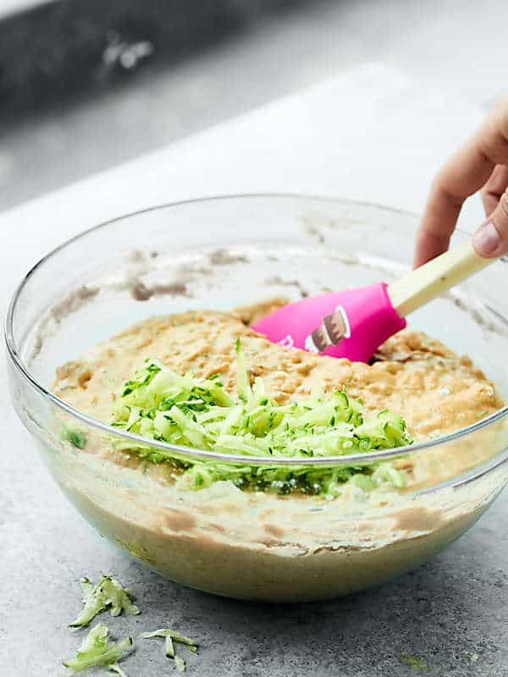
[request] i need the depth for the wooden spatula handle at pixel column 435, row 277
Tell me briefly.
[reply] Around 77.7 cm.
[request] What is the depth value of the shredded zucchini at pixel column 257, row 431? Tell me briefly.
[reply] I'd say 67.5 cm.
[request] In this picture, how far from the camera is the pink silicone spatula at pixel column 366, row 310? Tell me briefly.
[reply] It's about 79.4 cm away.
[request] Can you tell me whether the batter in bowl at pixel column 267, row 518 or pixel column 289, row 163 is closer to the camera? Tell me briefly.
[reply] The batter in bowl at pixel column 267, row 518 is the nearer one.
[request] Please tell me the depth of pixel column 109, row 525 as seen from the camera. Tell me briefly.
[reply] About 68.3 cm.
[request] If I'm looking through this camera, how far away is pixel column 383, row 381? Tell me briefly.
[reply] It's about 76.5 cm away.
[request] Pixel column 109, row 525 from the pink silicone spatula at pixel column 366, row 310, distance? Tell me briefly.
[reply] Estimated: 19.0 cm.
[request] Along the viewing direction, how far away is pixel column 257, row 175? Tell me briefly.
[reply] Looks like 103.1 cm.
